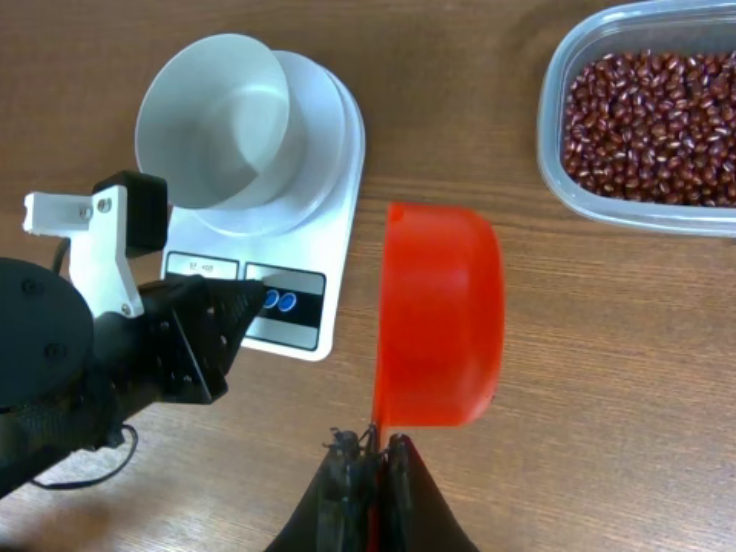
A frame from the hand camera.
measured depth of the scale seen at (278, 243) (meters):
0.37
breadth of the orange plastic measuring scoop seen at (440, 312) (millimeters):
24
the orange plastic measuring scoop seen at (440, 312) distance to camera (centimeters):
9
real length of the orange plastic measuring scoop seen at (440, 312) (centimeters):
5
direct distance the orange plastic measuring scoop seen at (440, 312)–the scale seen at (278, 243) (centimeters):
29
